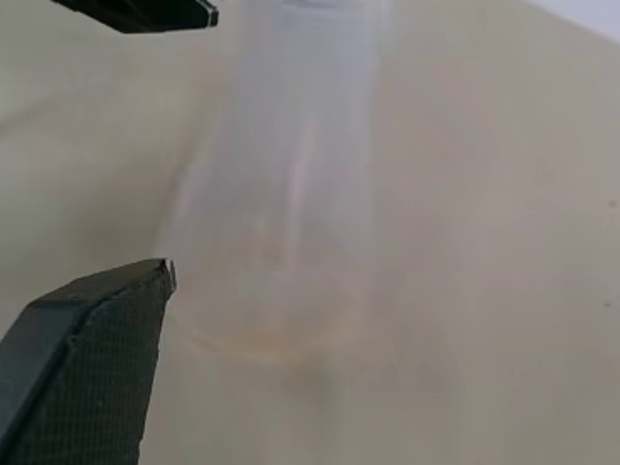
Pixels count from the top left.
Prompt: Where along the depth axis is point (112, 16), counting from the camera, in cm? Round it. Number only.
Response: 20

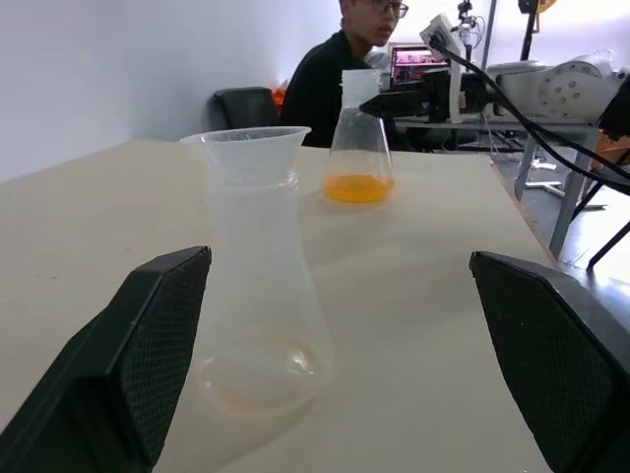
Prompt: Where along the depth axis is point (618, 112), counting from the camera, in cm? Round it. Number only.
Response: 33

